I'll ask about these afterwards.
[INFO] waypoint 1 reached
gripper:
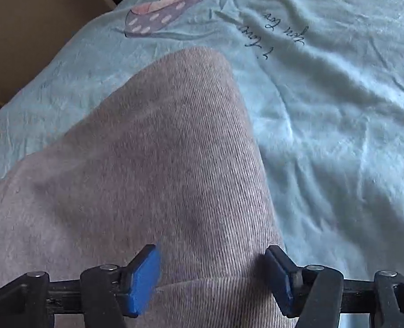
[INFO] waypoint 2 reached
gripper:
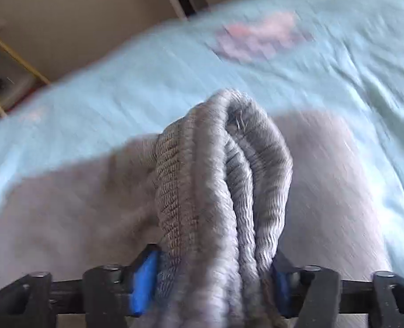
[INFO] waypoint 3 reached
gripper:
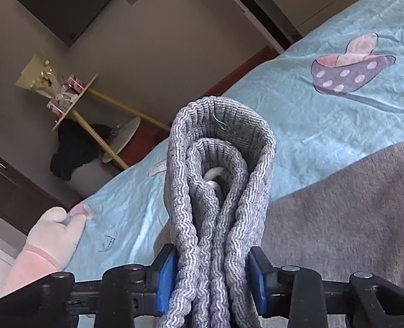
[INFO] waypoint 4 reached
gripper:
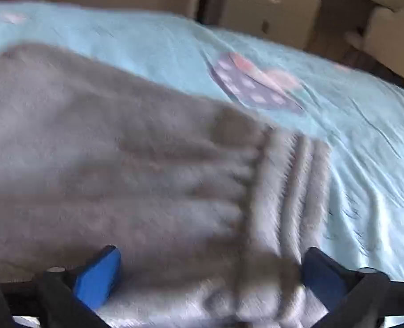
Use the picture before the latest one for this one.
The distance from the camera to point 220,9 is 1736 mm.
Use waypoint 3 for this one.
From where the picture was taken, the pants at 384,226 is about 230 mm away.
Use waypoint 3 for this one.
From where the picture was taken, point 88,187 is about 2295 mm away.
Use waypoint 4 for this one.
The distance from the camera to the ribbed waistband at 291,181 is 191 mm.
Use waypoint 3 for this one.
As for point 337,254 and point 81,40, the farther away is point 81,40.
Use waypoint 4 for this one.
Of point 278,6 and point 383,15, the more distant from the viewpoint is point 278,6.
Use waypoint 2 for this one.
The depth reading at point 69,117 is 497 mm.
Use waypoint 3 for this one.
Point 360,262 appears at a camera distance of 232 mm.
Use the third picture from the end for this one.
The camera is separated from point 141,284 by 97 mm.
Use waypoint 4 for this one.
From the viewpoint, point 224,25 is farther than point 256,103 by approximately 963 mm.
